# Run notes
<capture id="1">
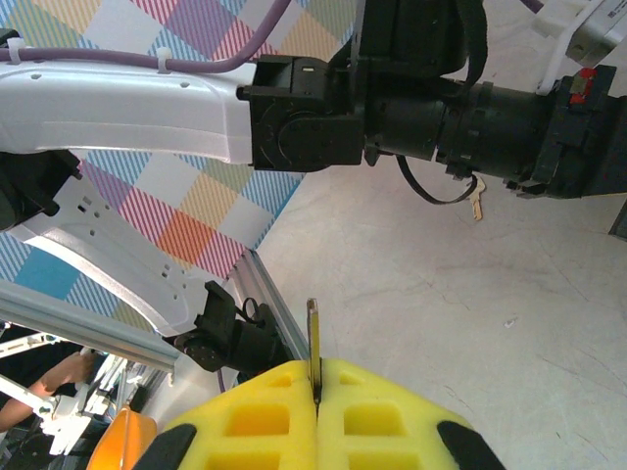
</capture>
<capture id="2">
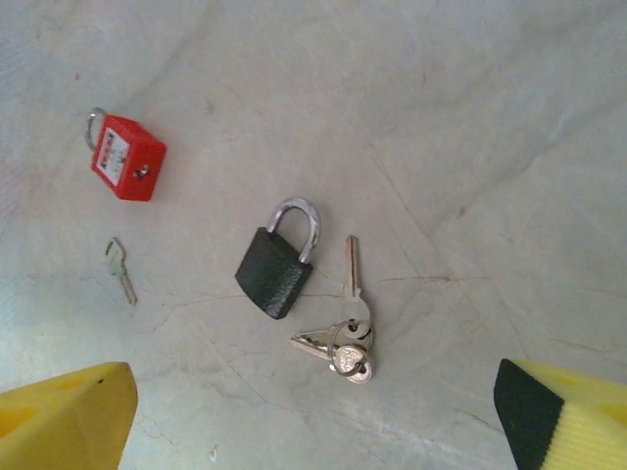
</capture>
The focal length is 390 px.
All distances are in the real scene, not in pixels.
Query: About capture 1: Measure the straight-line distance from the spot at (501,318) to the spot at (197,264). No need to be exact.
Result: 614mm
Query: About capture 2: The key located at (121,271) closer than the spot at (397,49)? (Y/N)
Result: N
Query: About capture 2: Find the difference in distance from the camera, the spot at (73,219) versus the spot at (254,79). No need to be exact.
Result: 123mm
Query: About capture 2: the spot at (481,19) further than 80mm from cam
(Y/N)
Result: Y
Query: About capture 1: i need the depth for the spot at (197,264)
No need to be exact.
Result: 785mm
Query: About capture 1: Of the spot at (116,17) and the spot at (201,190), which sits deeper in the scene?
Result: the spot at (201,190)
